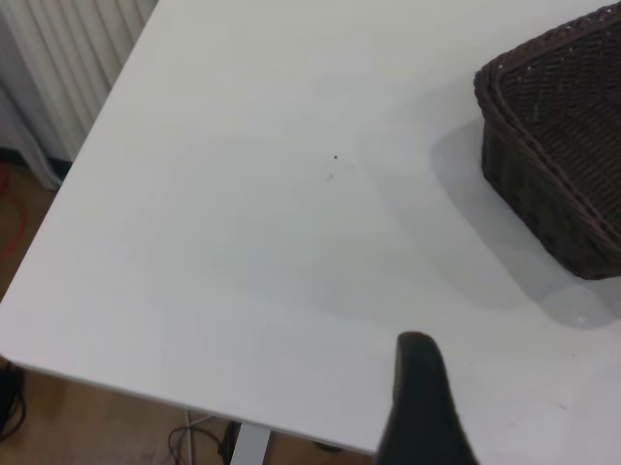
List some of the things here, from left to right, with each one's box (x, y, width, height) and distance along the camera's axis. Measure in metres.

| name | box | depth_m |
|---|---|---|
| white radiator | [0, 0, 157, 160] | 1.116 |
| brown wicker basket | [474, 4, 147, 275] | 0.503 |

